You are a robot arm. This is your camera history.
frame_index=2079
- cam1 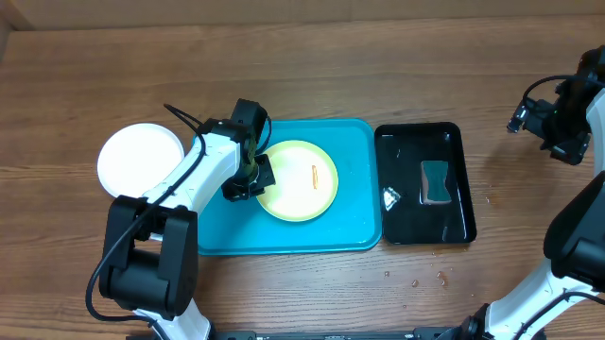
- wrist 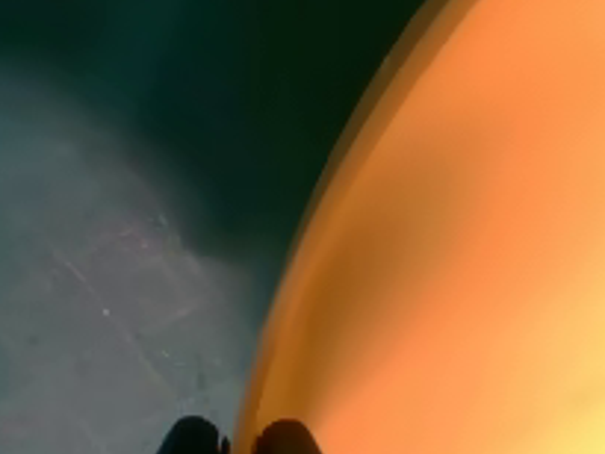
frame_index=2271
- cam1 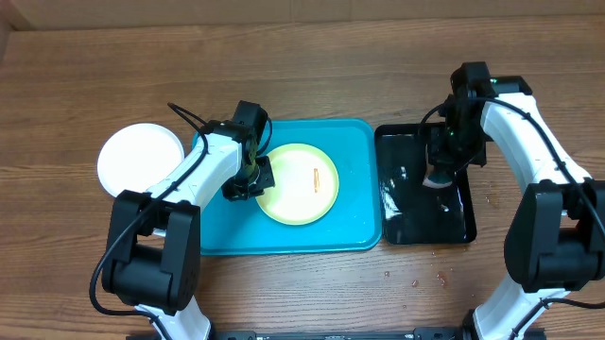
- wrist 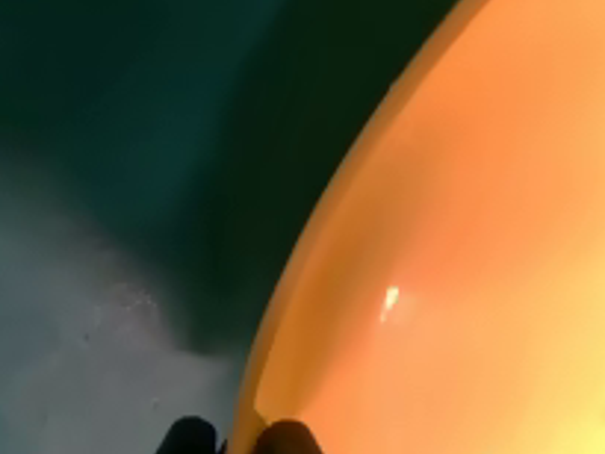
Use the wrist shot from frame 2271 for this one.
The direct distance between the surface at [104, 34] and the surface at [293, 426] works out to 1.6 inches.
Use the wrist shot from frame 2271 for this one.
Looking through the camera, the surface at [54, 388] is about 4.3 inches away.
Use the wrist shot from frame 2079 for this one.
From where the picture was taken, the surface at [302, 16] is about 3.9 inches away.
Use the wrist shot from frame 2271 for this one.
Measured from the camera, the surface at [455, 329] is 4.5 inches away.
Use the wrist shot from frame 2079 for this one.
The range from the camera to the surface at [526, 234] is 4.4 inches.
